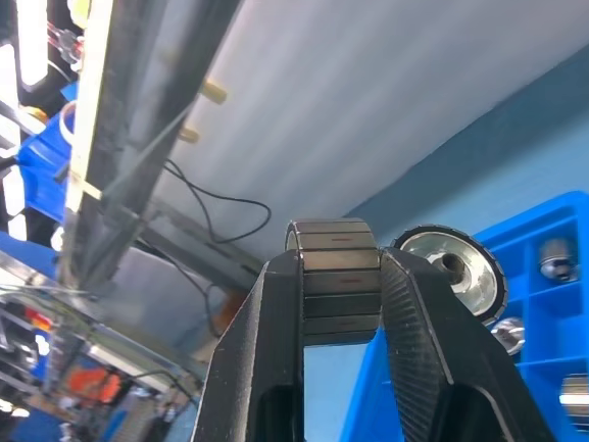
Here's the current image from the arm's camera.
Operator: Could you work out the distance between the spot at pixel column 569, row 36 and the spot at pixel column 316, row 277 (cm)? Just the number.
Robot: 61.0
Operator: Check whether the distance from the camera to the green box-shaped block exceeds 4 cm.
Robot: not in this picture
Operator: which one closer to camera, the spot at pixel column 138, row 369 or the spot at pixel column 525, row 153?
Robot: spot at pixel column 525, row 153
Operator: At which pixel can you see the clamped roller, and how far away, in cm?
Robot: column 331, row 292, 10.0 cm
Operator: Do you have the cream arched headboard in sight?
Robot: nope
